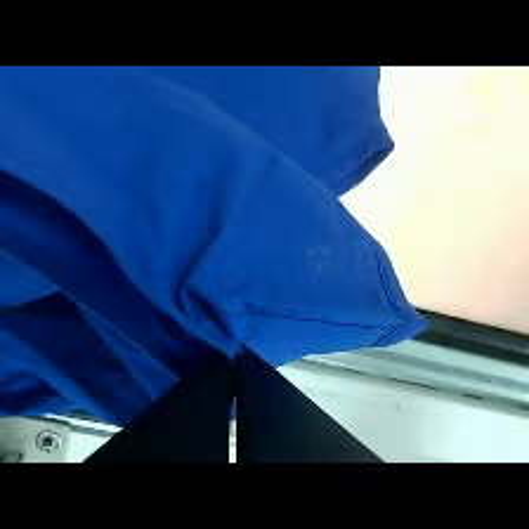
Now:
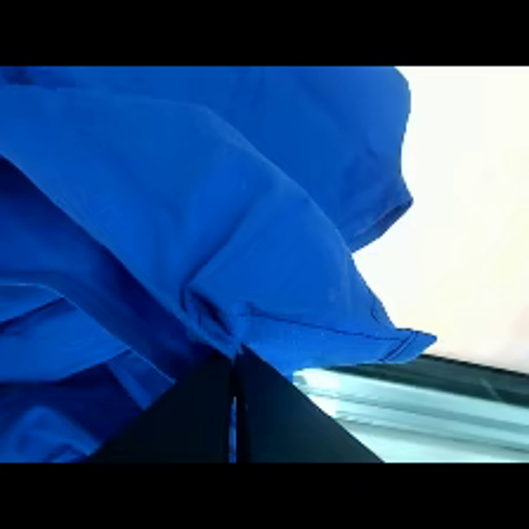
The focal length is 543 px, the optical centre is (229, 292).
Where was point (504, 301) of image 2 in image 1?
[454, 248]
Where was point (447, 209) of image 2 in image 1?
[406, 154]
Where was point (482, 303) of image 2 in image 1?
[434, 250]
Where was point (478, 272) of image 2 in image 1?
[431, 219]
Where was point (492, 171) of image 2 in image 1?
[450, 119]
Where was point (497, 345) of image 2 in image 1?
[445, 292]
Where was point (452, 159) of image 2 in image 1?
[413, 105]
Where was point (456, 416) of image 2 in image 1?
[404, 359]
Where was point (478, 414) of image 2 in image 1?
[424, 357]
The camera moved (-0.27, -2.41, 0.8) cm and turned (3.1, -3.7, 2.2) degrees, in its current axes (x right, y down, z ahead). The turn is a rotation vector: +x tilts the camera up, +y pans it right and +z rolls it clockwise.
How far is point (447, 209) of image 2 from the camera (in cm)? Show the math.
In image 1: (406, 154)
Lens distortion: small
Corrected for the turn = (406, 154) rotated by (-3.1, 3.7, -2.2) degrees = (438, 175)
Shift in y = 175 - 209 = -34 px
Pixels from centre = 175 - 292 = -117 px
Depth = (focal length · move down - pixels from centre · move ahead) / shift = (543 · (-2.41) - (-117) · 0.8) / (-34) = (-1308.63 - (-93.6)) / (-34) = -1215.03 / (-34) = 35.7 cm
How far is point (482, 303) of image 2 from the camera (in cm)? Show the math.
In image 1: (434, 250)
Lens distortion: small
Corrected for the turn = (434, 250) rotated by (-3.1, 3.7, -2.2) degrees = (473, 270)
Shift in y = 270 - 303 = -33 px
Pixels from centre = 270 - 292 = -22 px
Depth = (focal length · move down - pixels from centre · move ahead) / shift = (543 · (-2.41) - (-22) · 0.8) / (-33) = (-1308.63 - (-17.6)) / (-33) = -1291.03 / (-33) = 39.1 cm
